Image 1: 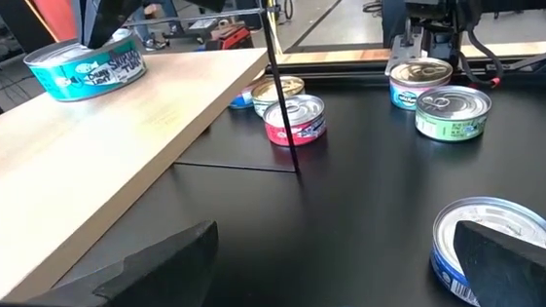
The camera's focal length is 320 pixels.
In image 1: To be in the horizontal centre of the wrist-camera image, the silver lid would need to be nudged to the left.
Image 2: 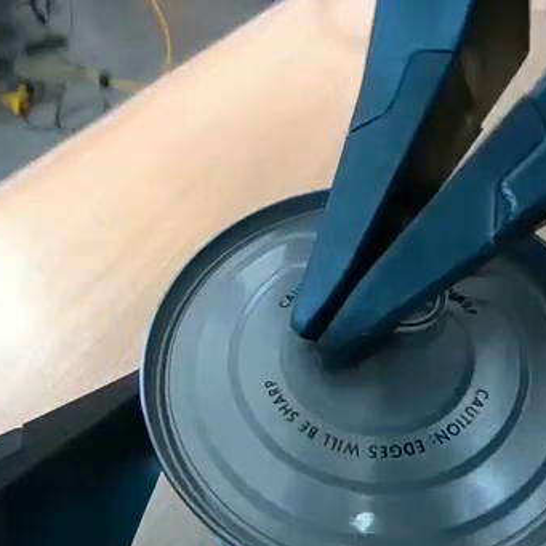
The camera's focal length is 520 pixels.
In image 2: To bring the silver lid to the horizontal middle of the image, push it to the left.
